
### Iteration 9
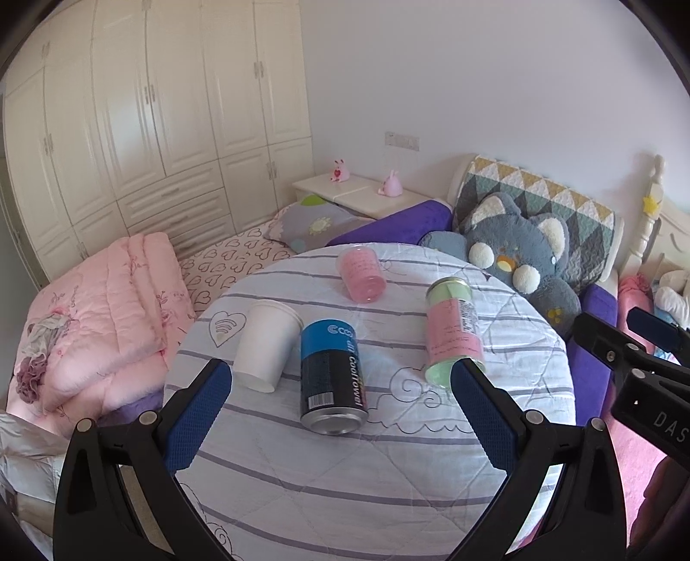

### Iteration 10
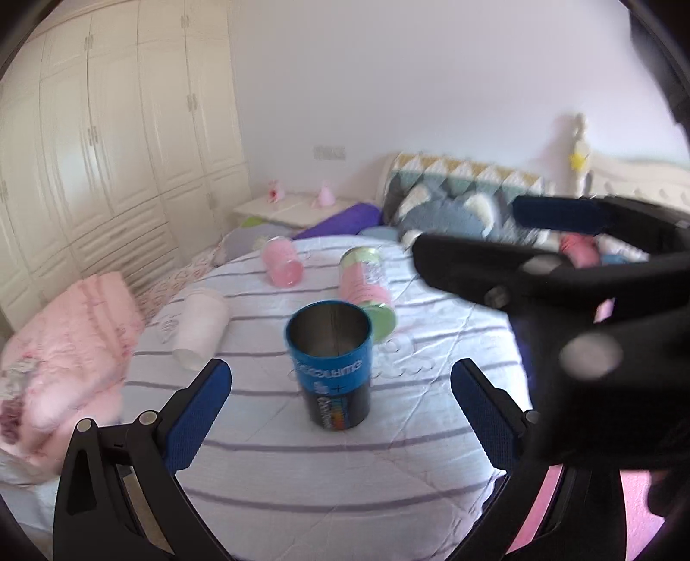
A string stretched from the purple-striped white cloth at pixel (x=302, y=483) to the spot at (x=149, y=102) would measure 2.15 metres.
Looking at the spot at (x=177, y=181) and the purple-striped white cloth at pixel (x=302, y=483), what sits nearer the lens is the purple-striped white cloth at pixel (x=302, y=483).
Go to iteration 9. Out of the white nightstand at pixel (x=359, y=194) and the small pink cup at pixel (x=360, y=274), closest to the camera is the small pink cup.
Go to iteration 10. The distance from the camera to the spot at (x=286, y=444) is 0.21 metres.
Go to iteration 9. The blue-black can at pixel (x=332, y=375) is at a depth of 0.23 metres.
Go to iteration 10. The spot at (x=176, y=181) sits 1.57 metres from the camera.
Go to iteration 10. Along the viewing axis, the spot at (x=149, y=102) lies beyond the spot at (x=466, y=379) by 1.05 metres.
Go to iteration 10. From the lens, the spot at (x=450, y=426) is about 0.21 metres away.
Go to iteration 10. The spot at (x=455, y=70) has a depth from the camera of 0.78 metres.
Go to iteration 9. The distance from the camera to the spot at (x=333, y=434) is 0.24 metres.
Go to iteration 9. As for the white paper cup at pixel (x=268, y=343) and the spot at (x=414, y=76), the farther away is the spot at (x=414, y=76).
